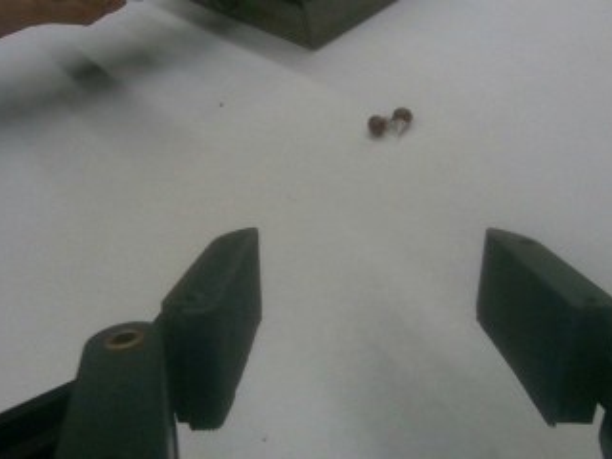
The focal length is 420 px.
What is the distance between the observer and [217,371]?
7.0 cm

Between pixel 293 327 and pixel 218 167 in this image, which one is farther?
pixel 218 167

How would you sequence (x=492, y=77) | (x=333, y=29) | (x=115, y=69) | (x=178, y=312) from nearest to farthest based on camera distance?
(x=178, y=312), (x=492, y=77), (x=333, y=29), (x=115, y=69)

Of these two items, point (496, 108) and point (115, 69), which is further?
point (115, 69)

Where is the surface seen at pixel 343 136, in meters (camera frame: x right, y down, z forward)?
(0.023, -0.056, 0.250)

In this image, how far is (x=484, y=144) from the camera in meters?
0.222

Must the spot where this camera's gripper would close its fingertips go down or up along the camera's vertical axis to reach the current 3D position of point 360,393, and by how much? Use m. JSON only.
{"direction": "down", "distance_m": 0.056}

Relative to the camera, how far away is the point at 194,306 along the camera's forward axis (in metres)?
0.068

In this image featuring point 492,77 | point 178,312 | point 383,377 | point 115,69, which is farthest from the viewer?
point 115,69

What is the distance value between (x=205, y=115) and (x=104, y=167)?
75mm

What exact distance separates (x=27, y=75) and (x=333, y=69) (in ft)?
0.956

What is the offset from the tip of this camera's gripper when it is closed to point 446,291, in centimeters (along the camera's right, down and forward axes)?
(4.4, 2.0, 6.3)

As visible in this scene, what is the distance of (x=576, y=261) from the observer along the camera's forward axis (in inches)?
6.66

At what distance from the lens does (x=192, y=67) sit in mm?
342

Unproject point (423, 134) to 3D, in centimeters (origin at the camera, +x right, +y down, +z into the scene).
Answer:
(6.8, -5.5, 23.6)

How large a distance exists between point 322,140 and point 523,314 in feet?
0.616

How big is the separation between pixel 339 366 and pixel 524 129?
16.6cm

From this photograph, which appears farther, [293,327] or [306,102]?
[306,102]

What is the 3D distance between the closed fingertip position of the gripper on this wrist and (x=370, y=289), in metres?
0.075

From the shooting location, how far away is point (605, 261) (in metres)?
0.166

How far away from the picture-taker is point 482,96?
0.810ft

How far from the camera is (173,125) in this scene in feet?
0.968

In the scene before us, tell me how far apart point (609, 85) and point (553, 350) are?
0.233 m

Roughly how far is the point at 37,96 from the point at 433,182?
342 mm

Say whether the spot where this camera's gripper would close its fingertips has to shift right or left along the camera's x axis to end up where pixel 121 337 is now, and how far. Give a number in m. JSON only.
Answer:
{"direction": "left", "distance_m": 0.046}

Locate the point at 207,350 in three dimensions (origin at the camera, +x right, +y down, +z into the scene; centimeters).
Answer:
(-1.6, 2.0, 6.8)

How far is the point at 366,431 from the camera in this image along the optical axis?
0.486 ft
